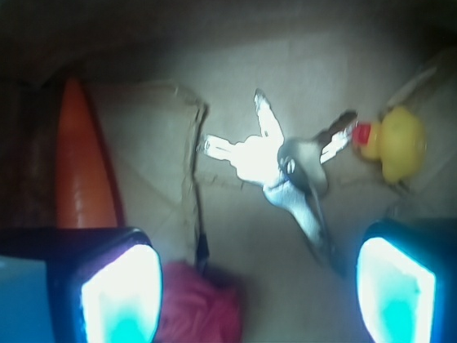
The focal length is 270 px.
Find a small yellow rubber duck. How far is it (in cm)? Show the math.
Location: (394, 140)
Opposite edges: (366, 158), (424, 130)
Apparent size = √((424 - 366)² + (158 - 130)²) = 64 px
True size ≈ 2.8 cm
Depth = focal length × true size / apparent size = 270 × 2.8 / 64 = 11.8 cm
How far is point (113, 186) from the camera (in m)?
0.152
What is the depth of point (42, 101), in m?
0.149
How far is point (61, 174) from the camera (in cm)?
13.6
